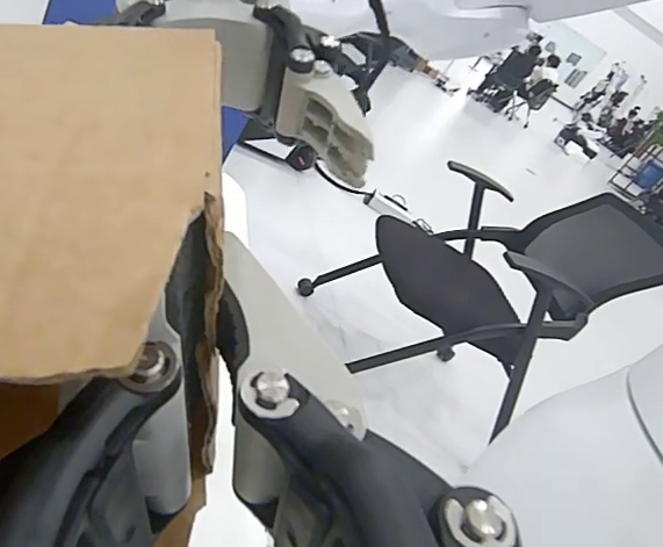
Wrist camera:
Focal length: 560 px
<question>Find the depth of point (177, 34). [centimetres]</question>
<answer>14.2 cm</answer>
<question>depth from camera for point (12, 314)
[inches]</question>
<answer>2.4 in</answer>
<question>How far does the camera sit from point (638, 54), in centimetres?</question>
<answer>644.3 cm</answer>
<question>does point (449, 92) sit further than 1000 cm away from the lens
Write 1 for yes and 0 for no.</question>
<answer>0</answer>
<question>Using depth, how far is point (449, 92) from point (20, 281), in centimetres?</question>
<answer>660.9 cm</answer>
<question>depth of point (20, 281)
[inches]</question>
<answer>2.5 in</answer>
